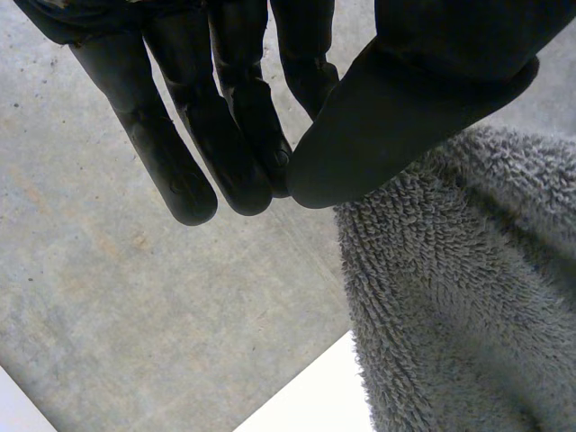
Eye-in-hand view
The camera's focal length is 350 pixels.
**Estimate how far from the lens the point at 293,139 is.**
about 29.3 inches

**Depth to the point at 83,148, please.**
about 26.3 inches

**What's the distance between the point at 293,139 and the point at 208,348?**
about 18.1 inches

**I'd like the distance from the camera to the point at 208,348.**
about 27.5 inches

